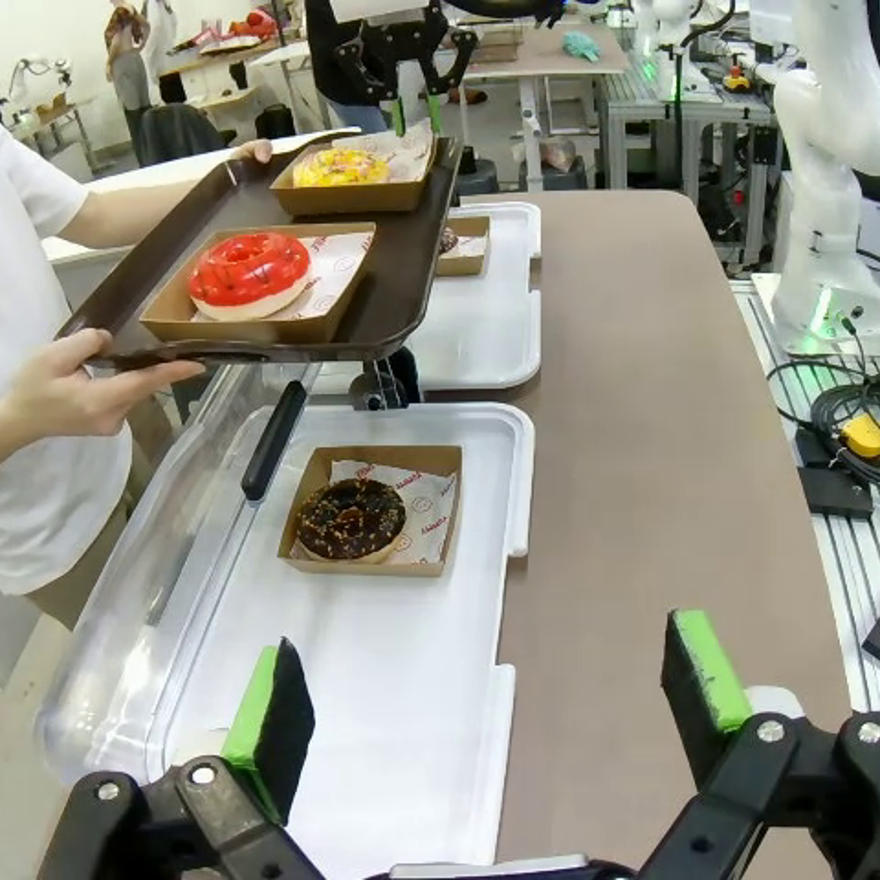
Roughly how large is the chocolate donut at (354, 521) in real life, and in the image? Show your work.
True size ≈ 9.1 cm
Opposite edges: (297, 520), (404, 520)
Size in pixels = 404 - 297 = 107 px
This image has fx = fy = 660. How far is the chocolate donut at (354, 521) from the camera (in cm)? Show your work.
Depth = focal length × true size / size in pixels = 660 × 9.1 / 107 = 56.1 cm
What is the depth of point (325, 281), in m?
0.463
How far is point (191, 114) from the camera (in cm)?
294.9
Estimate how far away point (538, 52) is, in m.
2.134
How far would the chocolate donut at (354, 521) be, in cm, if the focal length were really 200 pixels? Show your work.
Depth = focal length × true size / size in pixels = 200 × 9.1 / 107 = 17.0 cm
